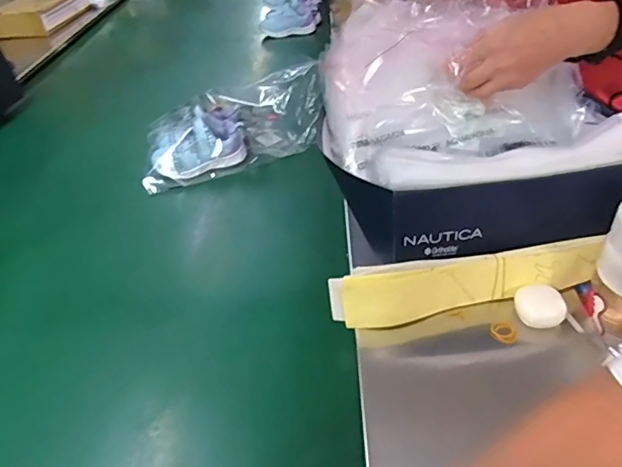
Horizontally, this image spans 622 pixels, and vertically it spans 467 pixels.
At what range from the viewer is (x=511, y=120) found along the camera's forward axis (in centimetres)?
61.6

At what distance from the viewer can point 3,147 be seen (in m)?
0.94

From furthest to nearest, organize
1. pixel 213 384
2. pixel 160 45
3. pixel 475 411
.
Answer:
pixel 160 45 → pixel 475 411 → pixel 213 384

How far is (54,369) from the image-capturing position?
2.063ft

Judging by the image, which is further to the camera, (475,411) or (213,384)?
(475,411)

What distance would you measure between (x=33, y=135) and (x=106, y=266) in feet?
1.48

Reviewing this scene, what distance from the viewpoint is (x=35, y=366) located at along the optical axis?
0.63 metres

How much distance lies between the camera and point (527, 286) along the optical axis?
50.6 cm

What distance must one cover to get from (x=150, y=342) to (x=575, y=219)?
0.53 metres

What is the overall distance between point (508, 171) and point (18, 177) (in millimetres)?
808

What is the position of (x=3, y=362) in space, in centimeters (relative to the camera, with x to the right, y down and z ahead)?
(-40.5, 17.0, 63.3)

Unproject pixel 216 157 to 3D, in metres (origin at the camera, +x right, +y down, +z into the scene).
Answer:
(-0.154, -0.123, 0.787)

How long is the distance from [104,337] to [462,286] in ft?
1.55

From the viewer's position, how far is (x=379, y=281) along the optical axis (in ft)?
1.61

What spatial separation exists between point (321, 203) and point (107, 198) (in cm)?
36.4

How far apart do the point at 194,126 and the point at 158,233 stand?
0.19 metres

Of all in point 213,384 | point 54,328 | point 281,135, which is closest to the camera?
point 213,384

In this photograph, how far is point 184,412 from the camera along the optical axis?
563 millimetres

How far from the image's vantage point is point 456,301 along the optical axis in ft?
1.69

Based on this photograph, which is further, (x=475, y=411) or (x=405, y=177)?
(x=475, y=411)

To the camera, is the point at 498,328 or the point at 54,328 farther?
the point at 54,328

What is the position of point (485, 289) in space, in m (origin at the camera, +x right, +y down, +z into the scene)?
(0.187, 0.059, 0.514)

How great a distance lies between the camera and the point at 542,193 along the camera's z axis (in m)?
0.49
